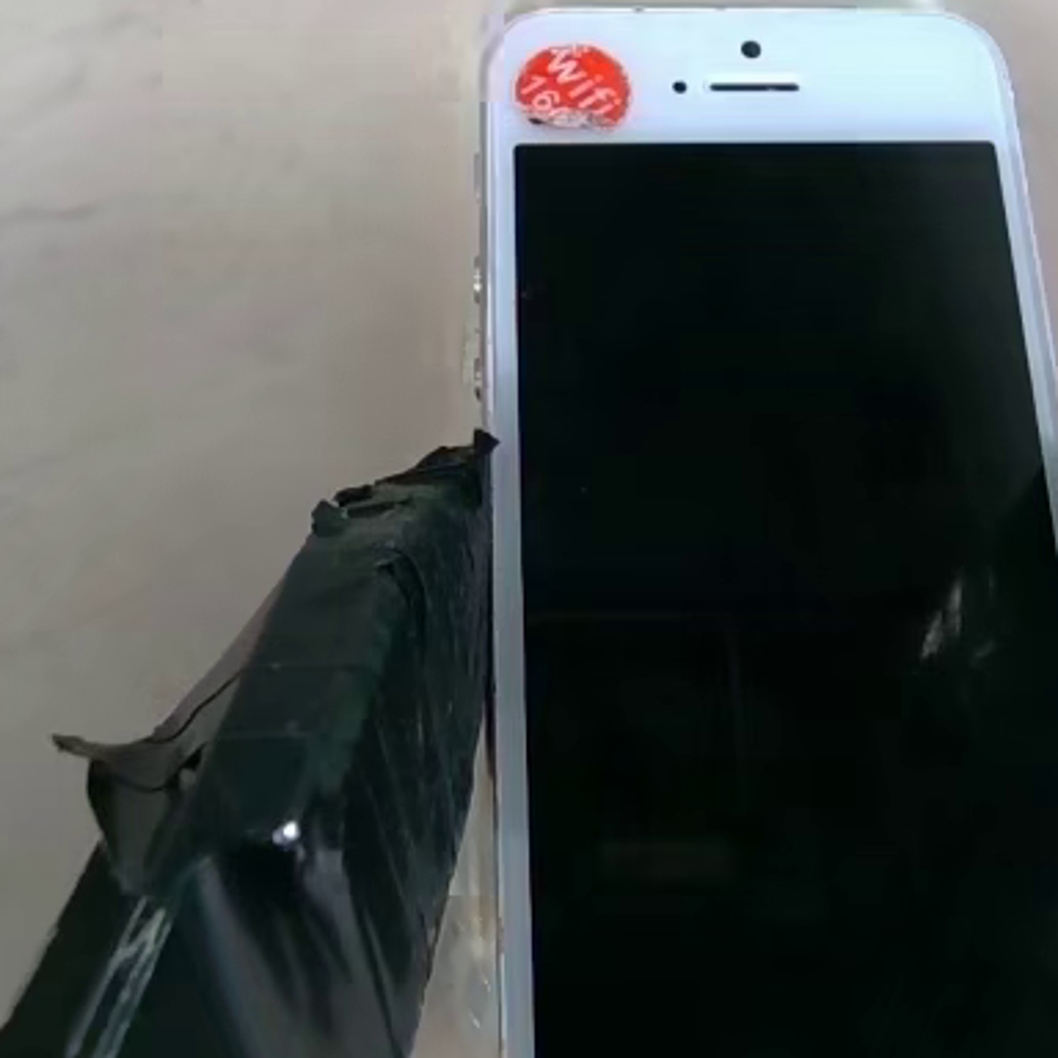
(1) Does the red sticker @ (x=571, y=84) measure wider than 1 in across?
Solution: No.
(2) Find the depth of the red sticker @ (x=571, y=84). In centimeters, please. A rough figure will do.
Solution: About 11 cm.
